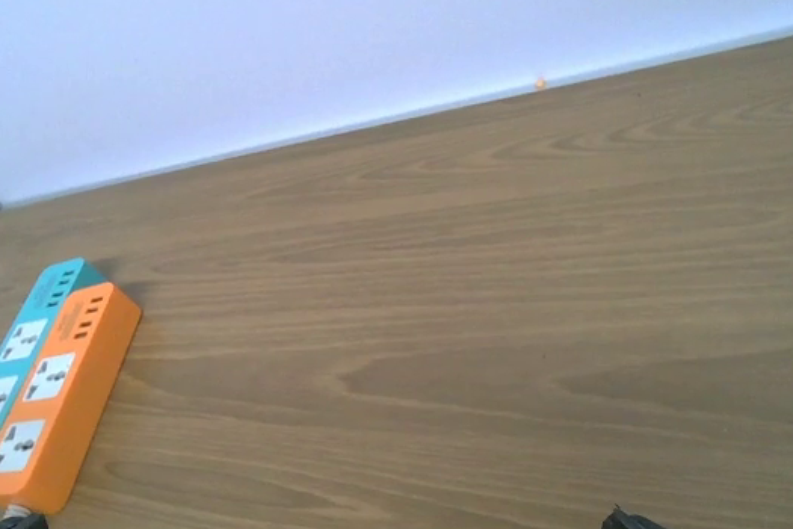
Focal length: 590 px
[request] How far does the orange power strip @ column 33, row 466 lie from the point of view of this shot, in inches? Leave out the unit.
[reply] 13.2
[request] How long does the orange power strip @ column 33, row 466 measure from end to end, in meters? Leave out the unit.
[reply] 0.156
